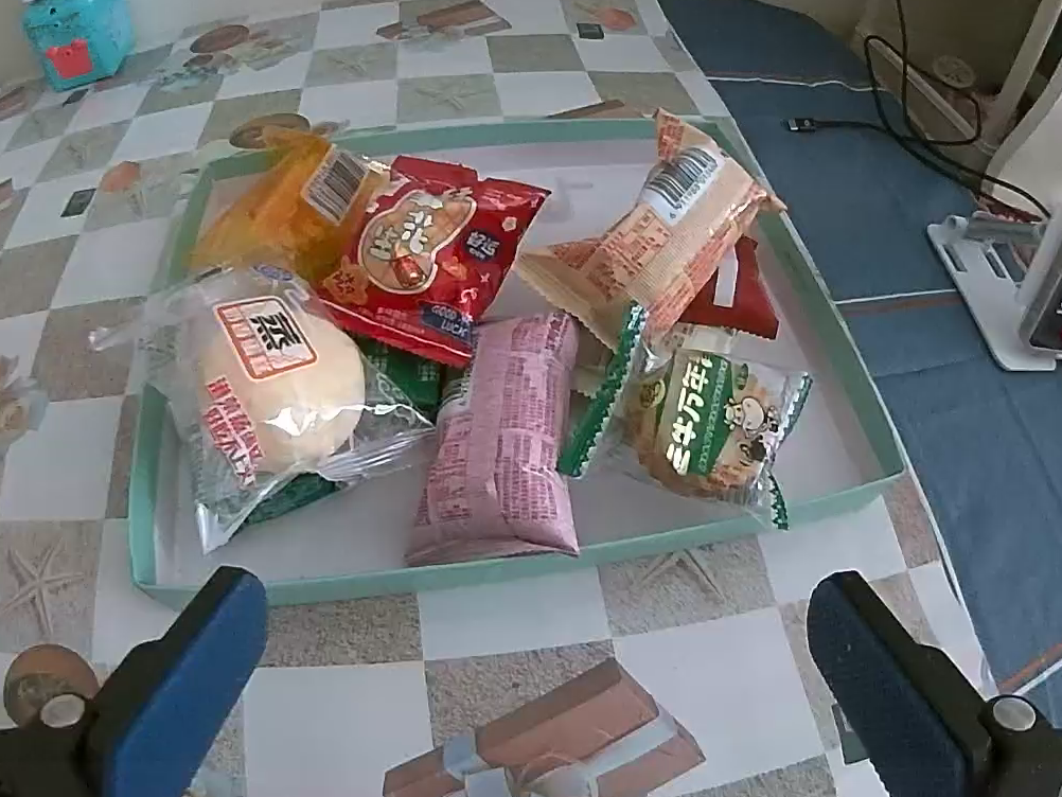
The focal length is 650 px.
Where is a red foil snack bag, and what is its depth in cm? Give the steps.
Pixel: (428, 253)
Opposite edges: (361, 220), (499, 285)
Size in pixels = √((499 - 361)² + (285 - 220)²) = 153 px
Actual size ≈ 5.9 cm
Distance = focal length · actual size / size in pixels = 650 · 5.9 / 153 = 25.1 cm
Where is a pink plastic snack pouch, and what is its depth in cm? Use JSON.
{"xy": [494, 497], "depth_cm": 20.2}
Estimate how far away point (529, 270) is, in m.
0.243
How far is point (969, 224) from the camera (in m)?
0.338
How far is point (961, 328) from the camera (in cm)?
31.7
